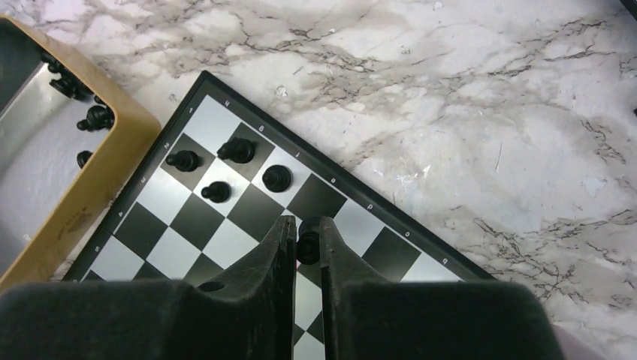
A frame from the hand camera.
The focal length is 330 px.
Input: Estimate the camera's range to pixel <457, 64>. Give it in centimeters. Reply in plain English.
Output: The depth of pixel <457, 64> is 23.9 cm.
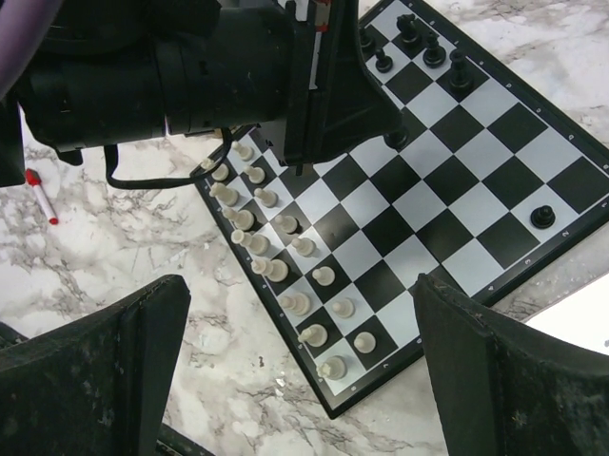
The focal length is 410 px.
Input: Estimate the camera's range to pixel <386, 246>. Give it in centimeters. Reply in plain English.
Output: The depth of pixel <386, 246> is 33.5 cm.
